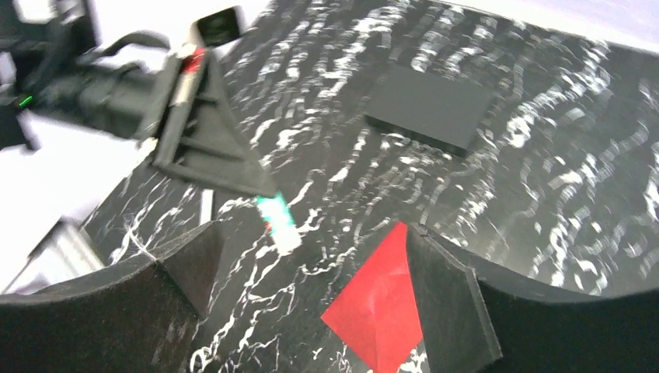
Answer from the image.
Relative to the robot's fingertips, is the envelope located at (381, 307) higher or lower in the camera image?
Lower
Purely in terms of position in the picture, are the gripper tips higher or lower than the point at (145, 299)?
Higher
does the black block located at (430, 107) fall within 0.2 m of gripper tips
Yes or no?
No
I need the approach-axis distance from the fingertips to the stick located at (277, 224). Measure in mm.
65 mm
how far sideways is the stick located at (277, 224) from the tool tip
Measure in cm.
3.1 cm left
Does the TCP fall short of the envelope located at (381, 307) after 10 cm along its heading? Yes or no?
No
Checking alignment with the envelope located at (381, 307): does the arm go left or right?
Right
